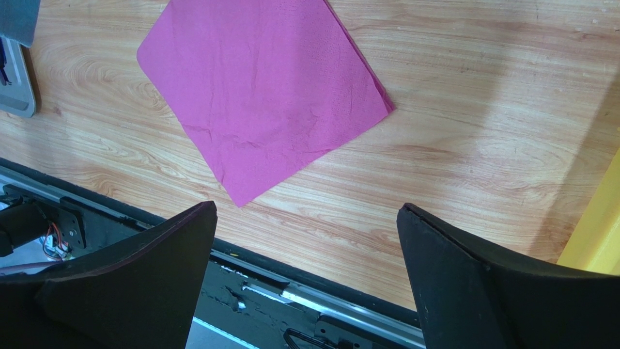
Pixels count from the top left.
**Question:** Is the gap between the camera and the surface at <246, 85> smaller than 55 cm?
Options: No | Yes
**Answer:** Yes

**Question:** Find the depth of the surface at <195, 43>.
Options: 29.9 cm | 20.8 cm
**Answer:** 29.9 cm

**Question:** Could you work out the distance between the surface at <441, 238> and the surface at <448, 252>?
**Answer:** 0.6 cm

**Question:** Of the surface at <452, 293> and the surface at <563, 166>, which one is farther from the camera?
Options: the surface at <452, 293> | the surface at <563, 166>
**Answer:** the surface at <563, 166>

